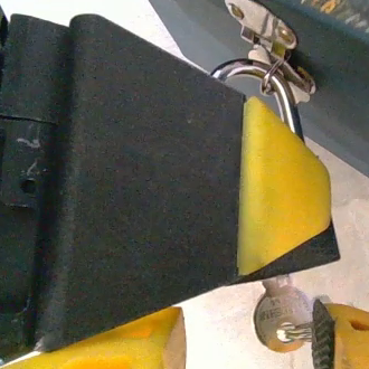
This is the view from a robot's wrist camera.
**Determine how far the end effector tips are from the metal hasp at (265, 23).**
About 68 millimeters from the metal hasp at (265, 23).

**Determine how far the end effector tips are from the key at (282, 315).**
About 32 millimeters from the key at (282, 315).

